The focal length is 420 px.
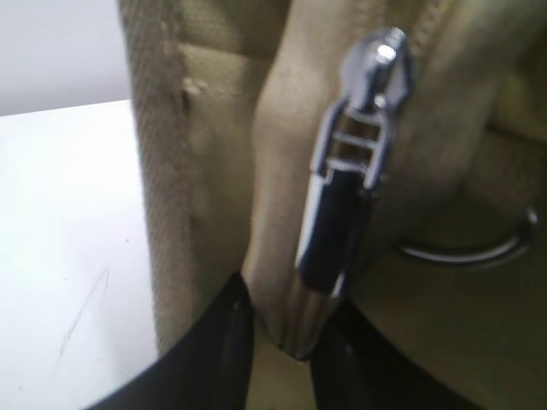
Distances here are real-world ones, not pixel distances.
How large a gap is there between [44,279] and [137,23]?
18.7 centimetres

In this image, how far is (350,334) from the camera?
3.33 inches

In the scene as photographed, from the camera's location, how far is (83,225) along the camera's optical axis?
9.82 inches

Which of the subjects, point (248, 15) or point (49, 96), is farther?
point (49, 96)

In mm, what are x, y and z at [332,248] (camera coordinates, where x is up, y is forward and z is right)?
(-10, 76, 11)

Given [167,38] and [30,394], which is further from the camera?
[30,394]

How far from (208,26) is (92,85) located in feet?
1.242

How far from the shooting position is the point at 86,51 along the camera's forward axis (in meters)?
0.390

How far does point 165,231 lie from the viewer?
9.4cm

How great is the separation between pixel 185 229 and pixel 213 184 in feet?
0.040

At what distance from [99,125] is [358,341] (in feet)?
1.058

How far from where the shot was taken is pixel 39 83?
15.01 inches

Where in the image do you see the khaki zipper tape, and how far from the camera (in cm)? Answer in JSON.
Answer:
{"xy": [286, 256], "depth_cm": 8.5}

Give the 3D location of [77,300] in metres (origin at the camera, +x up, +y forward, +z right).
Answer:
(-0.053, 0.206, -0.095)

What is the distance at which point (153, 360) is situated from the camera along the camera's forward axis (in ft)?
0.604

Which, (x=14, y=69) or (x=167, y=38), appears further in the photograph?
(x=14, y=69)

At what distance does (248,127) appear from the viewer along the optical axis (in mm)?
86

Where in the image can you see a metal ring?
[466, 249]

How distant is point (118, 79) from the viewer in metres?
0.420
